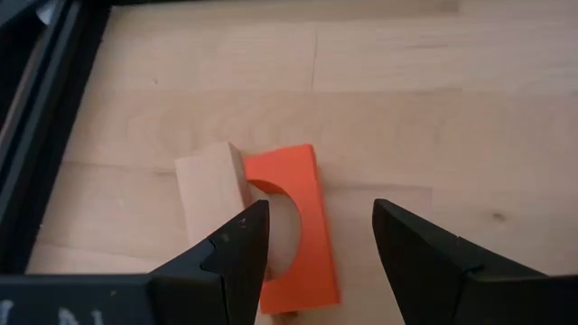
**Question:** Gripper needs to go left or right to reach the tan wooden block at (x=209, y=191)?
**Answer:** Left

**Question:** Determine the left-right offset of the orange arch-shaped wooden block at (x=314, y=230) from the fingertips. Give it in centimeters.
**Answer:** 0.2 cm to the left

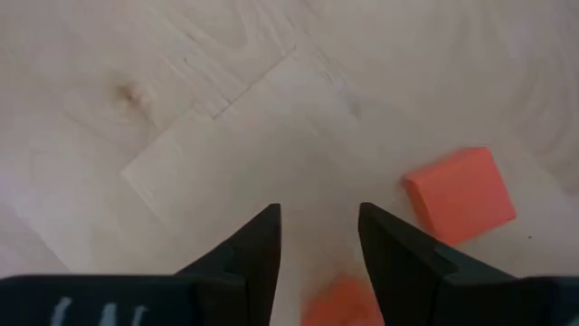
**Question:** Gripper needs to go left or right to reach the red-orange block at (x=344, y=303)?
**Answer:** Right

